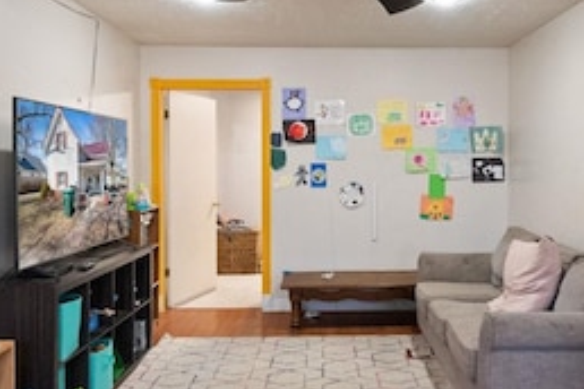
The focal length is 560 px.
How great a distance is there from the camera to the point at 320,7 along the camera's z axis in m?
3.61

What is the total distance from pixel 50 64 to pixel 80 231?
40.3 inches

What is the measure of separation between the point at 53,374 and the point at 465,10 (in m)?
3.17

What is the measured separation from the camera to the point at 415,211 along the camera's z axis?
4.90 metres

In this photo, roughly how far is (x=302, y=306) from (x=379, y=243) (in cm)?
89

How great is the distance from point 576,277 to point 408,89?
2449 mm

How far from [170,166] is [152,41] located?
1.08 m

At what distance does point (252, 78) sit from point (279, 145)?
632 millimetres

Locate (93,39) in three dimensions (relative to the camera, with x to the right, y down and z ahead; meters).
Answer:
(-1.34, -1.08, 4.02)

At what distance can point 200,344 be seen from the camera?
14.0ft

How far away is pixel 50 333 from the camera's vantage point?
8.91 feet

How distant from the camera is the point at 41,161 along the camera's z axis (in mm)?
2851

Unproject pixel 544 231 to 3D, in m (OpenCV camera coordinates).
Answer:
(1.92, 0.28, 4.07)

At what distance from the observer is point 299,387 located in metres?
3.37

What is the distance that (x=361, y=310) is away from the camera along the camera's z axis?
467 centimetres

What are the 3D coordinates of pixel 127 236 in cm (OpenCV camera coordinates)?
(-109, 28, 396)

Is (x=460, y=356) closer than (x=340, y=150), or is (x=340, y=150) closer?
(x=460, y=356)

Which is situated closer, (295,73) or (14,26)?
(14,26)

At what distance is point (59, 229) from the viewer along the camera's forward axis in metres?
3.03

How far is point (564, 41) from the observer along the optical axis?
12.0 ft
